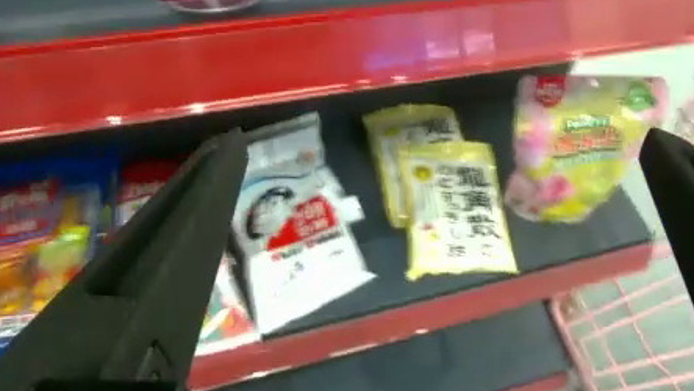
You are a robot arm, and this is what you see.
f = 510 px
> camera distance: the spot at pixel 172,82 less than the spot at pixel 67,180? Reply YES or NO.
YES
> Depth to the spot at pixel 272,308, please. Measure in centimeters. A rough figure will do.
around 59 cm
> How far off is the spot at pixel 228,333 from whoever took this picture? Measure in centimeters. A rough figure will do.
around 58 cm
